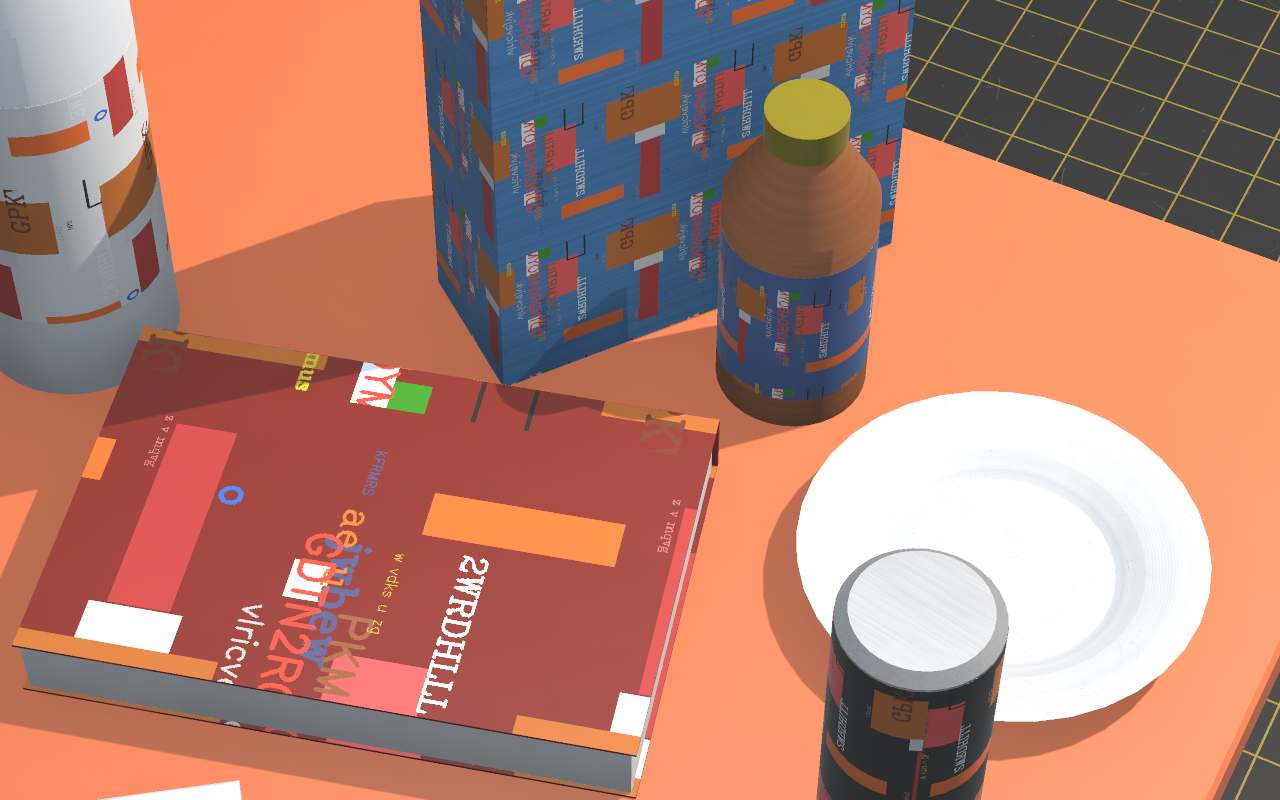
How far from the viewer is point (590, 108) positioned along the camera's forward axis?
1069mm

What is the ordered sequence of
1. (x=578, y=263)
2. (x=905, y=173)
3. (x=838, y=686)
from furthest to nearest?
(x=905, y=173) > (x=578, y=263) > (x=838, y=686)

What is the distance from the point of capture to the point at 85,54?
3.405 feet

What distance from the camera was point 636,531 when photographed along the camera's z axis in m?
1.083

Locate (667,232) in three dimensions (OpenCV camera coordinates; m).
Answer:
(0.010, -0.062, 1.138)

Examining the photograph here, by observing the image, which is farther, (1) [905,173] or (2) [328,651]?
(1) [905,173]

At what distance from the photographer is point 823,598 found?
1079 millimetres

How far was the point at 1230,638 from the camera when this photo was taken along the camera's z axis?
1.087 meters

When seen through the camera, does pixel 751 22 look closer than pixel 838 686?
No

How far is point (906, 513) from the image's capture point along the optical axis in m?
1.117

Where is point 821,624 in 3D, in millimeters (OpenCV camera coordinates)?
(64, 79, 1090)

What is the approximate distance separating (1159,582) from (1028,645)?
0.173ft

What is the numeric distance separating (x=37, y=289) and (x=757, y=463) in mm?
269

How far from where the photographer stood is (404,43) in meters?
1.280

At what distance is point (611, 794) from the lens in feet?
3.425

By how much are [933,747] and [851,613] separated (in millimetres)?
50

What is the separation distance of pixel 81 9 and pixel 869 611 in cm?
33.4
